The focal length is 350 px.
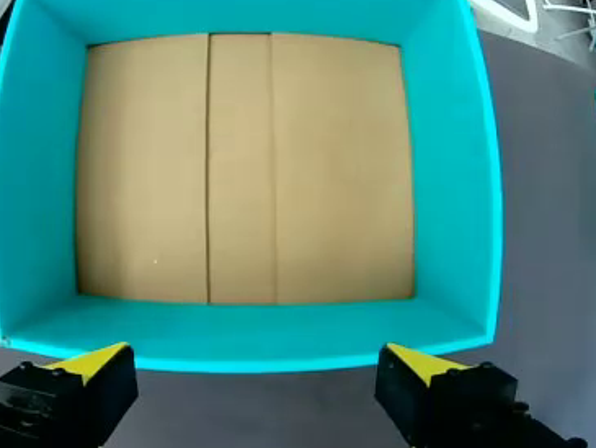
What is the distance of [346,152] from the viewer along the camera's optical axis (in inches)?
13.40

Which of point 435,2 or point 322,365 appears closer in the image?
point 322,365

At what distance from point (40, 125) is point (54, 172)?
5.1 centimetres

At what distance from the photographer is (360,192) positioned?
1.124ft

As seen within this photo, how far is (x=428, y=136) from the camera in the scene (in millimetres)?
310

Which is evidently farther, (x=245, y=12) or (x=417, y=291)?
(x=417, y=291)

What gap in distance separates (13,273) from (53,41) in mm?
218

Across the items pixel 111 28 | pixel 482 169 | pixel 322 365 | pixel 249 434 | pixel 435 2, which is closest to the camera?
pixel 322 365

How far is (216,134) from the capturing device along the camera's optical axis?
1.062 ft

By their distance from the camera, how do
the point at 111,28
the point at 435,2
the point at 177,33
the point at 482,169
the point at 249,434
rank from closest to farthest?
the point at 482,169
the point at 435,2
the point at 111,28
the point at 177,33
the point at 249,434

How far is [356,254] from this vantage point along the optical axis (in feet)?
1.124

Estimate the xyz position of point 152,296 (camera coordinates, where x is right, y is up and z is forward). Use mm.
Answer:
(-143, -73, 318)

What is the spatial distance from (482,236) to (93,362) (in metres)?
0.249

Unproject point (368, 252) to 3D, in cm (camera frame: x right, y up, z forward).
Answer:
(7.1, -2.9, 34.4)

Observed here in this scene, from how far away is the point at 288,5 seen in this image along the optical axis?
0.278 meters

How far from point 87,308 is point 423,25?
1.380 feet

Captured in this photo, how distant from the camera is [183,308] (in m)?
0.303

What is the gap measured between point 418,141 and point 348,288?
0.165 meters

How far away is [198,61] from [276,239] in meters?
0.200

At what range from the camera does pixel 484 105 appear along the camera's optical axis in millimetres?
217

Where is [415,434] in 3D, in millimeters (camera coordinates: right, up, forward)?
(34, -58, 80)

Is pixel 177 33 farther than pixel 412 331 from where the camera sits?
Yes

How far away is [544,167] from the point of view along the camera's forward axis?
1.250ft
